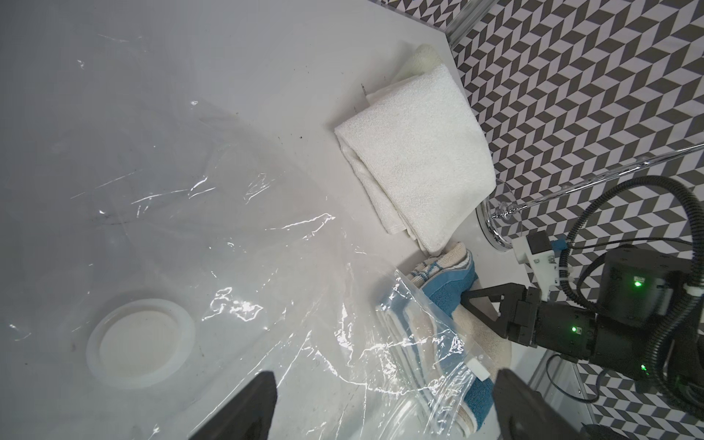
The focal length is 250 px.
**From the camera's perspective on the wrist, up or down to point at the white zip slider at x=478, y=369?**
down

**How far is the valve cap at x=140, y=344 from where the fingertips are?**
about 18.3 cm

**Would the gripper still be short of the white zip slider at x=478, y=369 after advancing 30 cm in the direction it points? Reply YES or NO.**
NO

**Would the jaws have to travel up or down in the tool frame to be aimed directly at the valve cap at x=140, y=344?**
down

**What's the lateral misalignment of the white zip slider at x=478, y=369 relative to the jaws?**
14.2 cm right

